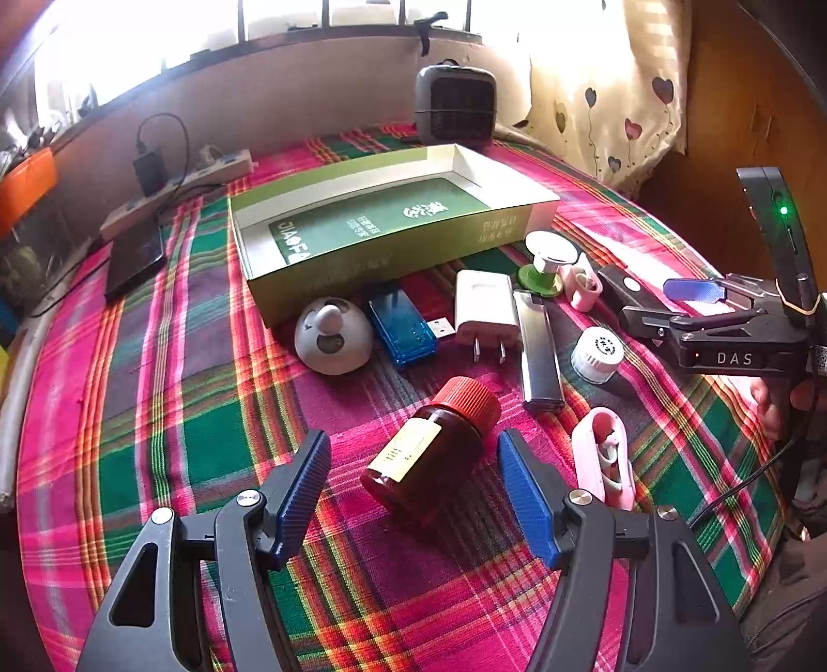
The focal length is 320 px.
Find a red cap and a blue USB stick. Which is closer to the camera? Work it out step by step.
Red cap: pixel (468, 403), depth ≈ 11.8 cm
Blue USB stick: pixel (403, 326), depth ≈ 15.6 cm
Depths: 11.8 < 15.6
Closer: red cap
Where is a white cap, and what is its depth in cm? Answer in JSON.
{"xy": [597, 354], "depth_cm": 14.3}
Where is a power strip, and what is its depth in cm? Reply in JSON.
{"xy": [201, 175], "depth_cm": 31.2}
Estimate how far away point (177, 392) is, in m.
0.14
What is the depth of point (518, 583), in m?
0.10
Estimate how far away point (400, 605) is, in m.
0.09
